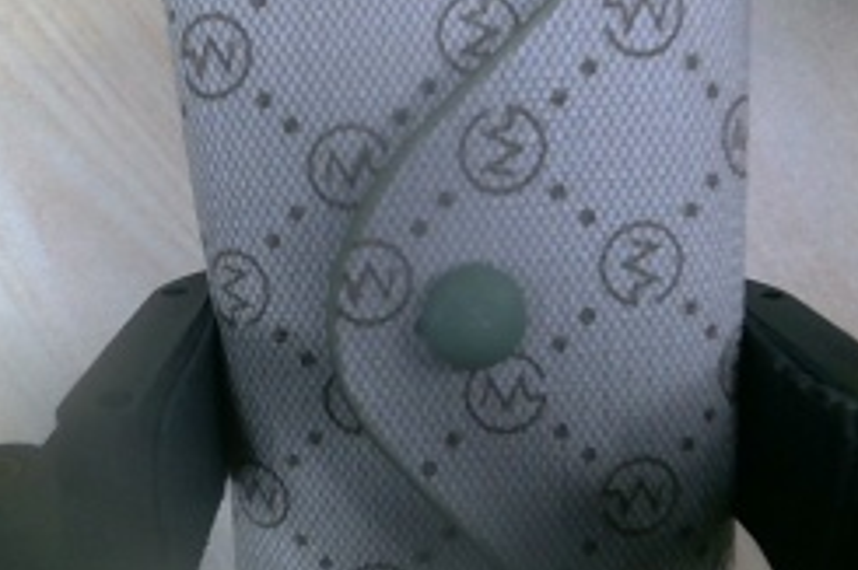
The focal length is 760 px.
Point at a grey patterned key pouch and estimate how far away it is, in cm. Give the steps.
Pixel: (464, 75)
Endpoints: (211, 276), (740, 276)
Apparent size = 740 - 211 = 529 px
True size ≈ 5.4 cm
Distance = focal length × true size / apparent size = 760 × 5.4 / 529 = 7.8 cm
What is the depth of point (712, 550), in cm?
8.2
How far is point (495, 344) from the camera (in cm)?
7.4
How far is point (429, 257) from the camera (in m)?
0.074
